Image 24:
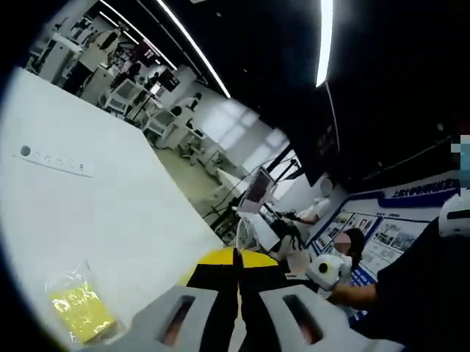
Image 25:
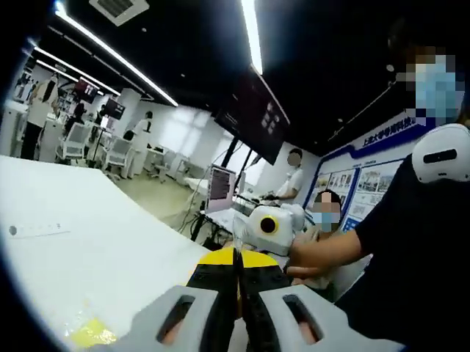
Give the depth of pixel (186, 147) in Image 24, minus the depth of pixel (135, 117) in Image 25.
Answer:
-0.76 m
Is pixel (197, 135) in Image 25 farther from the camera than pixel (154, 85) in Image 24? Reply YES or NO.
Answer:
YES
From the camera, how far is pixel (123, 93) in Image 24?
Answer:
Approximately 1.70 m
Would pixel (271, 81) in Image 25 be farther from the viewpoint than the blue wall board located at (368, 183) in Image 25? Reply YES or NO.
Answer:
YES
